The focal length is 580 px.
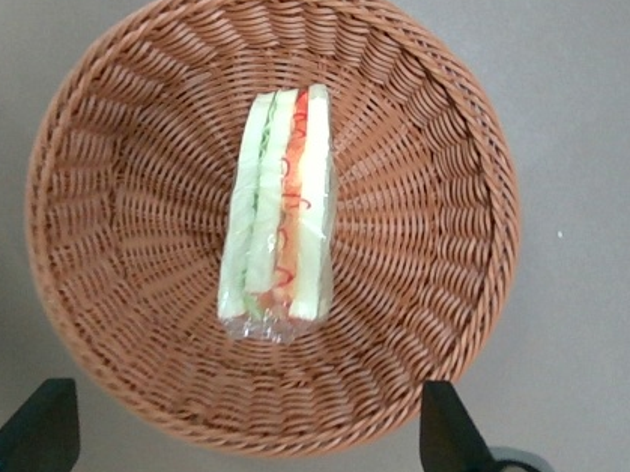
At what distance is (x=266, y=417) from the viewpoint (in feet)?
1.269

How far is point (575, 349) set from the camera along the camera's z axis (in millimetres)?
418

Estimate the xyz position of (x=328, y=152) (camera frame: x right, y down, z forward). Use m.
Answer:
(0.007, -0.046, 0.320)

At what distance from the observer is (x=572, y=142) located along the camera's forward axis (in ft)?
1.260

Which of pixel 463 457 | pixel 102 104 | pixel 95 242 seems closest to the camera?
pixel 463 457

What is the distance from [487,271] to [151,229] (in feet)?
0.710

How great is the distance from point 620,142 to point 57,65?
1.229 feet

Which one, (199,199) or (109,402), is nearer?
(199,199)

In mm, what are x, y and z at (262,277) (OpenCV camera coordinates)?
(-25, 19, 278)

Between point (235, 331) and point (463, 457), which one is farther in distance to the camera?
point (235, 331)

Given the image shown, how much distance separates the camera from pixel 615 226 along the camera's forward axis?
15.63 inches

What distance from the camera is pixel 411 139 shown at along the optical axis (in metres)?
0.371

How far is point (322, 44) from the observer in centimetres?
34.9

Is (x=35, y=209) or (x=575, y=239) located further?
(x=575, y=239)

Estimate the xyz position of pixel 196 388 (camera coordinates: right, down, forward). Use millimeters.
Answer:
(-79, 101, 391)

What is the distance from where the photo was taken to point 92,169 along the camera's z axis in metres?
0.366

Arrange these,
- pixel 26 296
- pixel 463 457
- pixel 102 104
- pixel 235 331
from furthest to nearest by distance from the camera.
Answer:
pixel 26 296
pixel 102 104
pixel 235 331
pixel 463 457

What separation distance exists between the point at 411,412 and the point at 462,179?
14.6 cm

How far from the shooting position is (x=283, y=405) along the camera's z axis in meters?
0.392

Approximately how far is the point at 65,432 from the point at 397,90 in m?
0.280

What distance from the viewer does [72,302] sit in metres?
0.364

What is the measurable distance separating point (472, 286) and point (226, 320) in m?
0.160

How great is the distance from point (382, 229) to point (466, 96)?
0.101 meters
